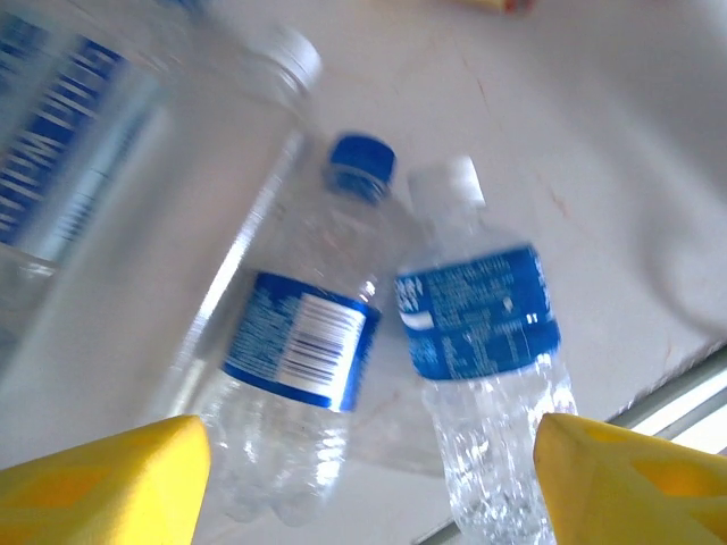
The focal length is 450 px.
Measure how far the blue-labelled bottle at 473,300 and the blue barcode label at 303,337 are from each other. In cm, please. 6.5
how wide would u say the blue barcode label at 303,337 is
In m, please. 0.050
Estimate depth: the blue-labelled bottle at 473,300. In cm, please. 17.0
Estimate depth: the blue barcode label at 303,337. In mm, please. 162
